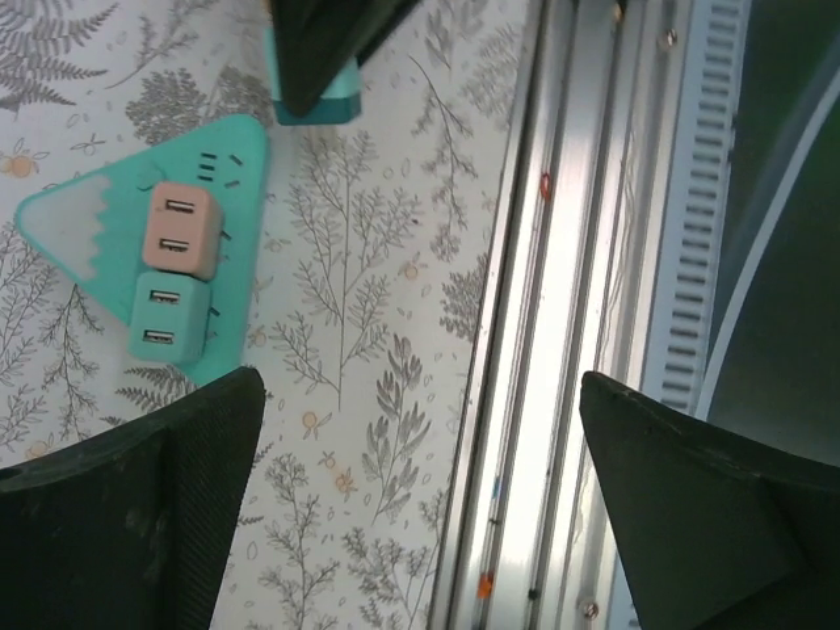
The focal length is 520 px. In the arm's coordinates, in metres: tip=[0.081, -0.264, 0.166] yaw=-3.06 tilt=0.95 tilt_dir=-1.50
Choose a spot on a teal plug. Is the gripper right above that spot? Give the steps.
Teal plug: pixel (171, 309)
Going straight down, the gripper lands at: (419, 368)
Error right in the picture ≈ -0.111 m
Error up in the picture ≈ 0.028 m
Picture right, in the arm's axes = (cos(yaw), sin(yaw)) = (cos(-3.06), sin(-3.06)) = (-0.997, -0.082)
Picture up, in the arm's axes = (-sin(yaw), cos(yaw)) = (0.082, -0.997)
Move = error right × picture right + error up × picture up = -0.111 × (-0.997, -0.082) + 0.028 × (0.082, -0.997) = (0.113, -0.019) m
Goal = tip + move = (0.081, -0.264) + (0.113, -0.019) = (0.194, -0.283) m
Length of the move = √(0.113² + (-0.019)²) = 0.115 m
Lined up (within 0.02 m)? 0.115 ≥ 0.02, so no
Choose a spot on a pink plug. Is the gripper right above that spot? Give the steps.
Pink plug: pixel (185, 215)
Going straight down, the gripper lands at: (419, 368)
Error right in the picture ≈ -0.107 m
Error up in the picture ≈ 0.071 m
Picture right, in the arm's axes = (cos(yaw), sin(yaw)) = (cos(-3.06), sin(-3.06)) = (-0.997, -0.082)
Picture up, in the arm's axes = (-sin(yaw), cos(yaw)) = (0.082, -0.997)
Move = error right × picture right + error up × picture up = -0.107 × (-0.997, -0.082) + 0.071 × (0.082, -0.997) = (0.113, -0.062) m
Goal = tip + move = (0.081, -0.264) + (0.113, -0.062) = (0.194, -0.326) m
Length of the move = √(0.113² + (-0.062)²) = 0.129 m
Lined up (within 0.02 m)? 0.129 ≥ 0.02, so no
